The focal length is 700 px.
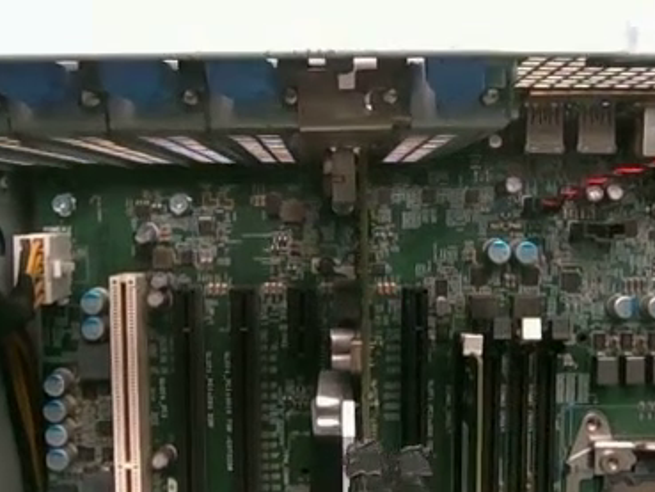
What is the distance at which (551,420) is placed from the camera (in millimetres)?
250

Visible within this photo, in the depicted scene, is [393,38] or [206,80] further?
[206,80]

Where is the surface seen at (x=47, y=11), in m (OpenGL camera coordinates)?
(-0.040, 0.034, -0.101)

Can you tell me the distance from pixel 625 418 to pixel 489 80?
16.7cm

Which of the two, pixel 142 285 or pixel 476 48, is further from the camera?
pixel 142 285

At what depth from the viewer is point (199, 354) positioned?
251 millimetres

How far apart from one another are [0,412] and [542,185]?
20.5 cm

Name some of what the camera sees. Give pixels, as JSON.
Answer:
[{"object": "gpu", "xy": [364, 286]}]

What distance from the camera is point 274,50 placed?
4.00 inches

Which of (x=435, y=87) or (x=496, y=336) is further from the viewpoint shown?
(x=496, y=336)

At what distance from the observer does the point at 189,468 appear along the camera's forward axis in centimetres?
25.2

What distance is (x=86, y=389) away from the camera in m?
0.255

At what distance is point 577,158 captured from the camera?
0.814ft

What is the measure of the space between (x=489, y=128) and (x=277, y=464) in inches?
6.34

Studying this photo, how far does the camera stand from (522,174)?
25.0 centimetres

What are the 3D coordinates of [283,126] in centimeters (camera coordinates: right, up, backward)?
(-0.9, 2.4, -14.5)

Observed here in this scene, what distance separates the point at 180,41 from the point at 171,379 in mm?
176

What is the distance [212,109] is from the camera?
143 mm
